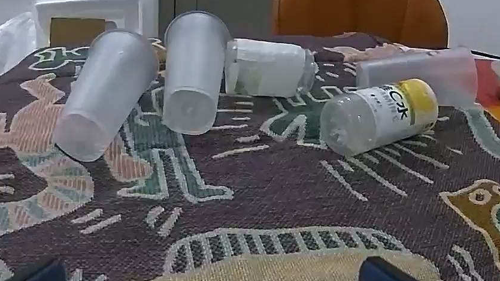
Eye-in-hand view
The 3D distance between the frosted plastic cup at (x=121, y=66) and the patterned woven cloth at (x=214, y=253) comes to 22 cm.
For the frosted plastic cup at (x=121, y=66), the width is 6 cm.
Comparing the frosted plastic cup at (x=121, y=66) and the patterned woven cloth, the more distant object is the frosted plastic cup.
